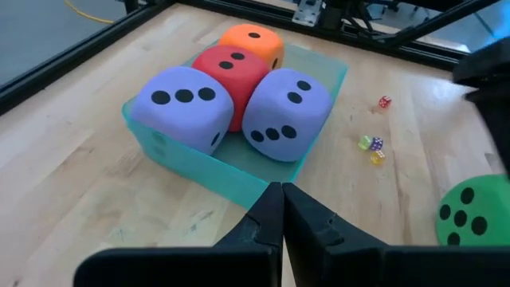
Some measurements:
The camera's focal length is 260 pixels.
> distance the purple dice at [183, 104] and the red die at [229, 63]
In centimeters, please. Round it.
Around 8cm.
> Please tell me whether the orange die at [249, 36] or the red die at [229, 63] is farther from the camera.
The more distant is the orange die.
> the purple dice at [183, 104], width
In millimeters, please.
Something like 89mm.
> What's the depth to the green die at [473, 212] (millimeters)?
The green die at [473, 212] sits about 234mm away.
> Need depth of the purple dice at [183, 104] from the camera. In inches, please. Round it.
Roughly 10in from the viewpoint.
